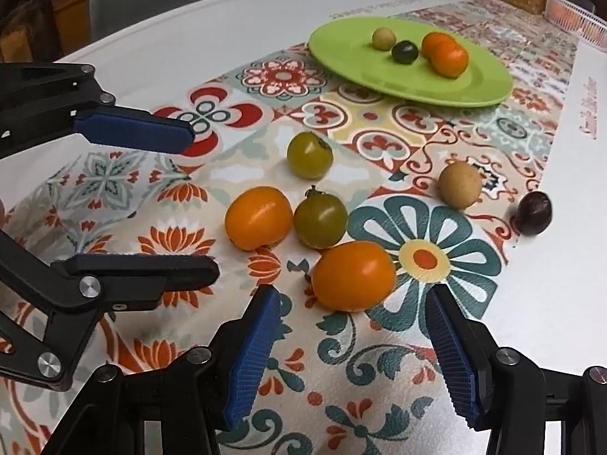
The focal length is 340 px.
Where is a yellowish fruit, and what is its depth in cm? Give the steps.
Position in the image: (461, 183)
Edges: (443, 169), (475, 201)
Size in the image = sqrt((475 - 443)^2 + (201 - 169)^2) = 45 px
Real size ≈ 2.8 cm
Depth = focal length * real size / size in the image = 340 * 2.8 / 45 = 21.2 cm
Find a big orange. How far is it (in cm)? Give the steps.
Position in the image: (259, 217)
Edges: (224, 225), (291, 210)
Size in the image = sqrt((291 - 224)^2 + (225 - 210)^2) = 69 px
Real size ≈ 3.5 cm
Depth = focal length * real size / size in the image = 340 * 3.5 / 69 = 17.2 cm
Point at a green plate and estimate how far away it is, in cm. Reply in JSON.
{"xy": [340, 45], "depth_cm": 33.7}
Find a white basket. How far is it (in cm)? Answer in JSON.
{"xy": [561, 11], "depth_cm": 71.8}
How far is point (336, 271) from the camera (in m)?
0.140
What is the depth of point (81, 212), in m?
0.169
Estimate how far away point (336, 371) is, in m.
0.134
